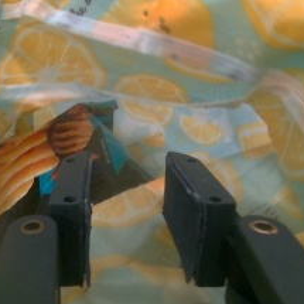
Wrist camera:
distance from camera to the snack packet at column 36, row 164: 17 cm
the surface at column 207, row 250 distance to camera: 8 cm
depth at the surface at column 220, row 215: 8 cm
